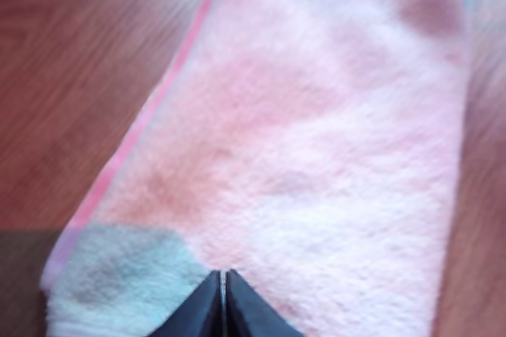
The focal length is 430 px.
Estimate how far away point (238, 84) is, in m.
0.165
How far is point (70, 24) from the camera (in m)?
0.194
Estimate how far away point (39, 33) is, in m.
0.190
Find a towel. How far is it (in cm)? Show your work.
Position in the image: (288, 157)
Edges: (121, 145), (457, 164)
Size in the image = √((457 − 121)² + (164 − 145)²) = 337 px
Real size ≈ 12.2 cm
Depth = focal length × real size ÷ size in the image = 430 × 12.2 ÷ 337 = 15.6 cm
